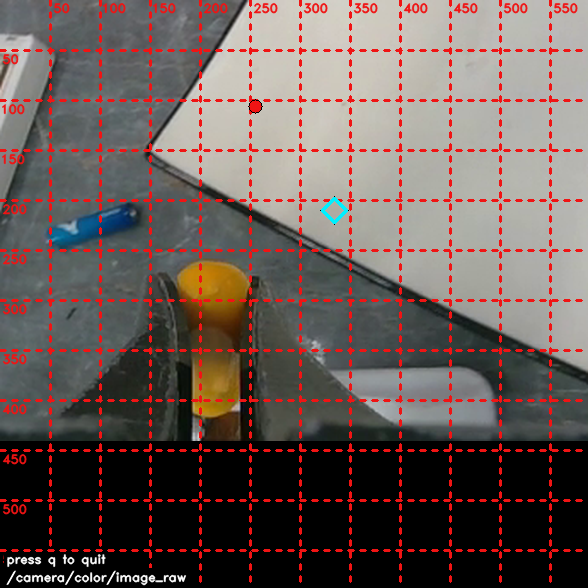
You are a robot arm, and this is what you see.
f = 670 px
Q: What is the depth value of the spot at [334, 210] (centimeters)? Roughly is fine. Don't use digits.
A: Twenty-five centimetres.
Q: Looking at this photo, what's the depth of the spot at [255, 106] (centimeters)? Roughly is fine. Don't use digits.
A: Twenty-seven centimetres.
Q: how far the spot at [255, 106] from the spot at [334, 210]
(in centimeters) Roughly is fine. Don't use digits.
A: Six centimetres.
